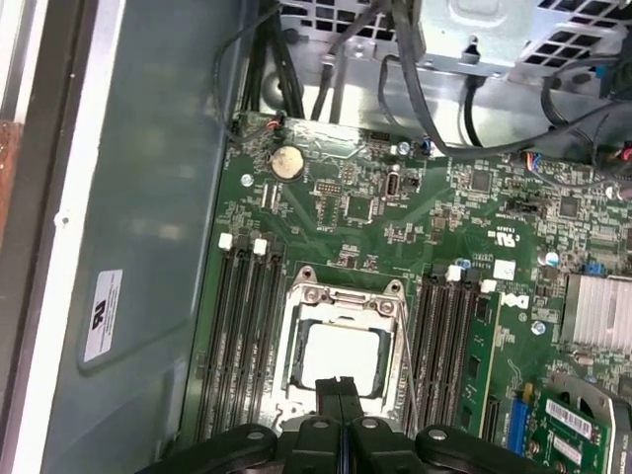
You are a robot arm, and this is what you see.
Q1. Point to the cpu, then give the depth in mm.
A1. x=341, y=356, 234 mm

Q2. Point to the metal-framed socket.
A2. x=297, y=307

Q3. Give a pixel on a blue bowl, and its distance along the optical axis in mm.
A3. not found

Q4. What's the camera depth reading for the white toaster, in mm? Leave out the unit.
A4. can't see any white toaster

Q5. Any green motherboard in view? Yes or no?
A5. yes

